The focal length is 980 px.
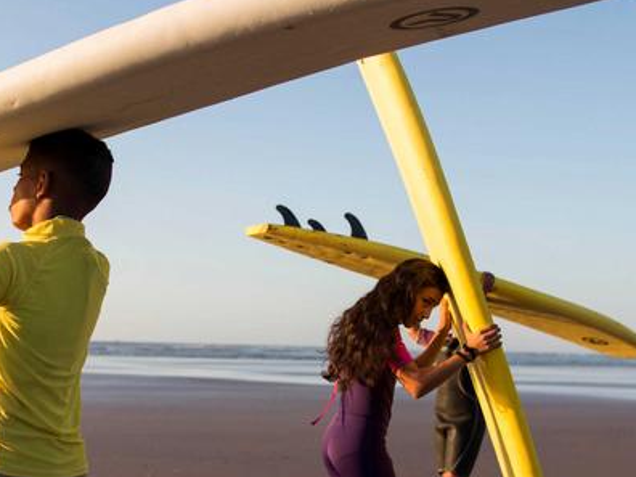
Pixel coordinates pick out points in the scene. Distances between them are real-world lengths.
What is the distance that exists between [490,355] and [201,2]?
2311mm

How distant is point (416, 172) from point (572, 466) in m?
6.35

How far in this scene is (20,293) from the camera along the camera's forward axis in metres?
2.41

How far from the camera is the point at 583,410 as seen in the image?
17521 mm

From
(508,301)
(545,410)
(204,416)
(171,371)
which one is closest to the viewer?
(508,301)

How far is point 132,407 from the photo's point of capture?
51.5 ft

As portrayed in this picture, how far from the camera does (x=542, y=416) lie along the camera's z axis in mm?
15974

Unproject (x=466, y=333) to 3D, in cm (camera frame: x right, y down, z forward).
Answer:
(66, 42, 431)

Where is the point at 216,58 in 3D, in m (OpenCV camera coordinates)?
(-0.27, -0.48, 2.66)

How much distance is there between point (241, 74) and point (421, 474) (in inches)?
273

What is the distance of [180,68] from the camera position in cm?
269

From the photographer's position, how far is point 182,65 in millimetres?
2675

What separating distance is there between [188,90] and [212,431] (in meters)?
9.91

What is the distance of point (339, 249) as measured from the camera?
19.9ft

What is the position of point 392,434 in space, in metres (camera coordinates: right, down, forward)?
(0.96, 2.53, 12.47)

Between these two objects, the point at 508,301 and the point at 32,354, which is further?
the point at 508,301

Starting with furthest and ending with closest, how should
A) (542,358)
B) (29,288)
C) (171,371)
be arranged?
(542,358) → (171,371) → (29,288)

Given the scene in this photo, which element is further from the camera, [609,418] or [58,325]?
[609,418]

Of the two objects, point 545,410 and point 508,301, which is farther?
point 545,410

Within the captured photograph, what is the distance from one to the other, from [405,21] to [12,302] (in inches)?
47.6

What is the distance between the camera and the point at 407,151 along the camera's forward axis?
15.1ft

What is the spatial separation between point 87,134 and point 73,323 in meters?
0.68

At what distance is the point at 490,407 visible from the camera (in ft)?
14.2
